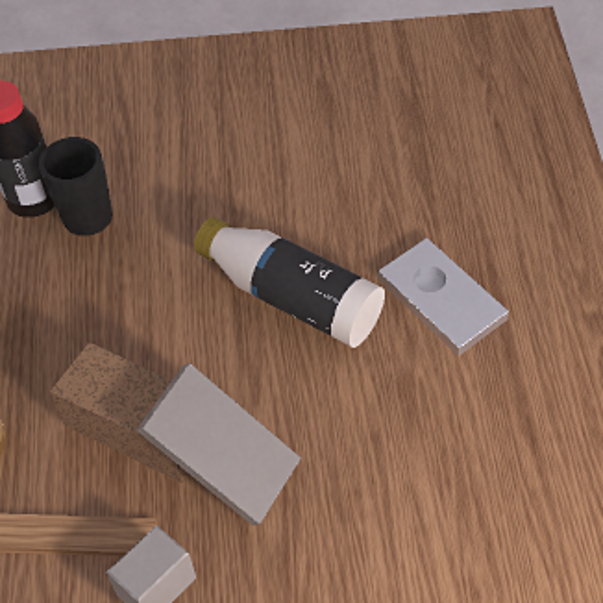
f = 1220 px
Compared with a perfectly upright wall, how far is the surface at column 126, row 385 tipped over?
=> 90°
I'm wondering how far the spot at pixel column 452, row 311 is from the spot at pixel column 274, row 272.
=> 5.2 inches
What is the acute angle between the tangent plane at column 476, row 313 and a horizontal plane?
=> 0°
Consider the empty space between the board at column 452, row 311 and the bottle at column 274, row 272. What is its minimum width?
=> 0.7 inches
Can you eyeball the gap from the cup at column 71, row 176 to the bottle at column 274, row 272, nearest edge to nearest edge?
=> 3.2 inches
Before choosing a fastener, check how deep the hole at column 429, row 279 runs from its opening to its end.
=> 0.4 inches
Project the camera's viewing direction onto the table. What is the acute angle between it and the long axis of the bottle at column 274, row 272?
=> 52°
